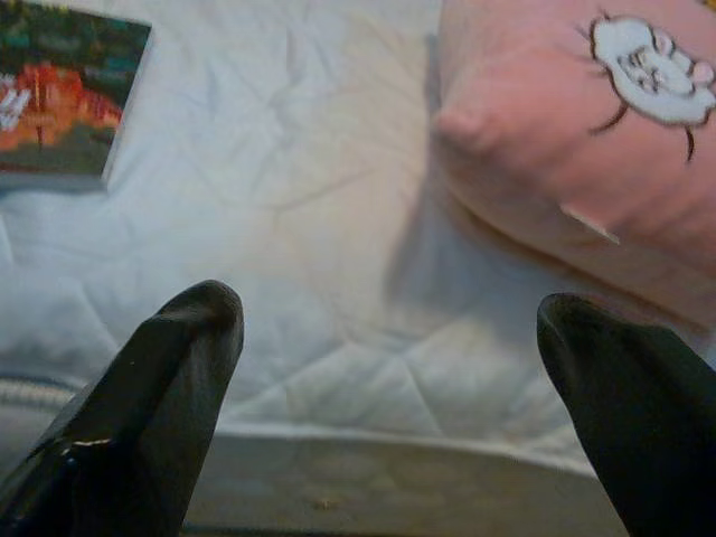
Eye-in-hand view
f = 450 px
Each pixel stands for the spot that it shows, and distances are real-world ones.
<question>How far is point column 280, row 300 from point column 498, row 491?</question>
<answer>23.2 cm</answer>
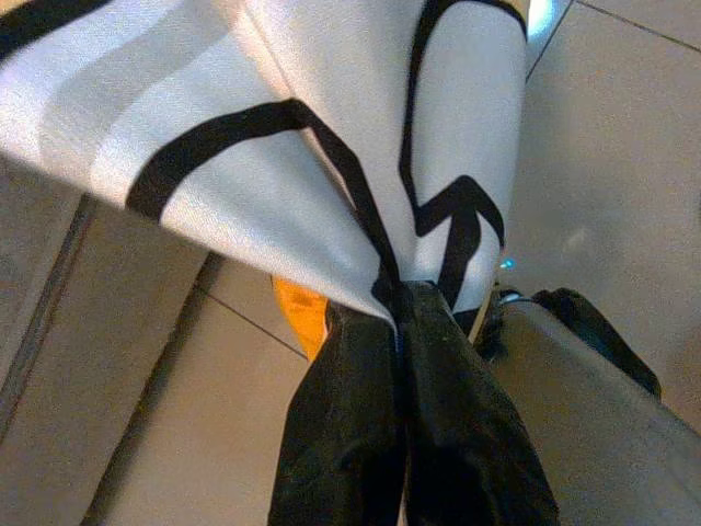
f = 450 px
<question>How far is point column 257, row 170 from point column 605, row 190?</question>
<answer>53.6 cm</answer>
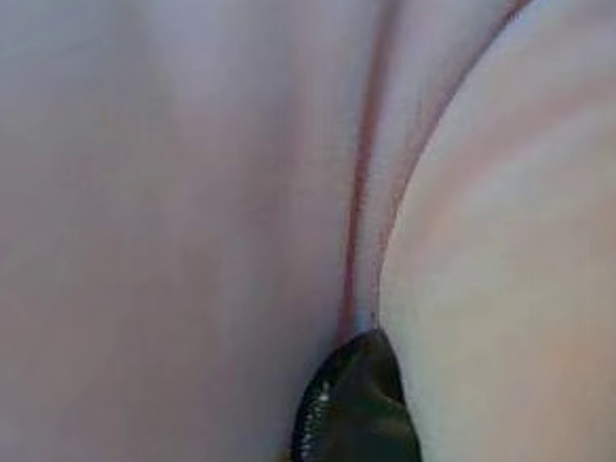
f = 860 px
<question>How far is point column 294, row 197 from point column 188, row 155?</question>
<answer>1.3 cm</answer>
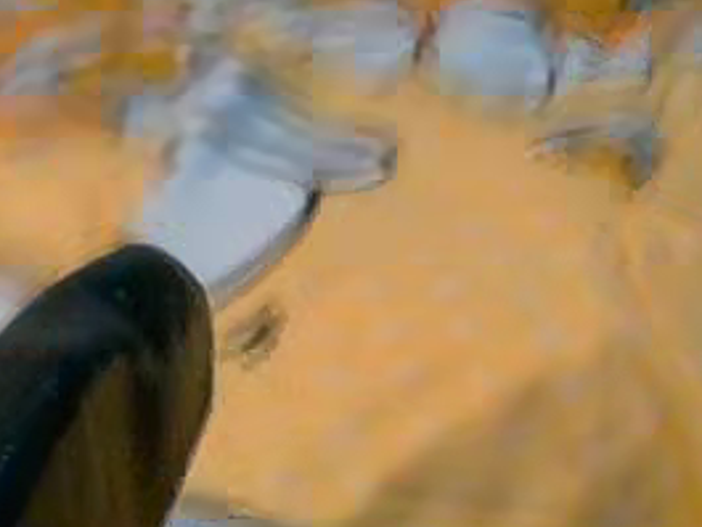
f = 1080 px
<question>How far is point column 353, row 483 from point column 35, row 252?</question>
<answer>24.4 cm</answer>
